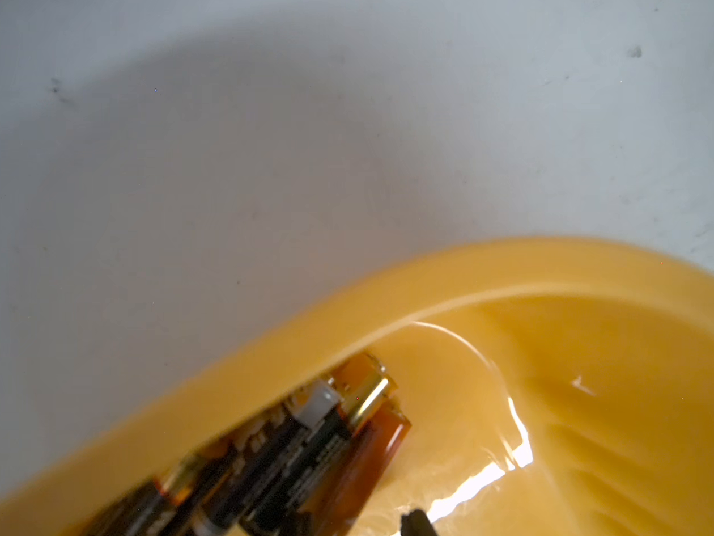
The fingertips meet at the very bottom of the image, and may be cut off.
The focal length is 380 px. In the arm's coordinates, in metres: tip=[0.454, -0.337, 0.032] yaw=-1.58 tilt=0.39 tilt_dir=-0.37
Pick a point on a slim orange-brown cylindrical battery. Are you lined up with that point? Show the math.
Slim orange-brown cylindrical battery: at (377, 442)
Where the gripper would land: (356, 509)
Gap right in the picture ≈ 0.006 m
Gap up in the picture ≈ 0.018 m
Picture right, in the arm's axes = (cos(yaw), sin(yaw)) = (cos(-1.58), sin(-1.58)) = (-0.009, -1.000)
Picture up, in the arm's axes = (-sin(yaw), cos(yaw)) = (1.000, -0.009)
Move = gap right × picture right + gap up × picture up = 0.006 × (-0.009, -1.000) + 0.018 × (1.000, -0.009) = (0.018, -0.006) m
Target = tip + move = (0.454, -0.337) + (0.018, -0.006) = (0.472, -0.343) m
Length of the move = √(0.018² + (-0.006)²) = 0.019 m
Lined up (within 0.02 m)? 0.019 < 0.02, so yes
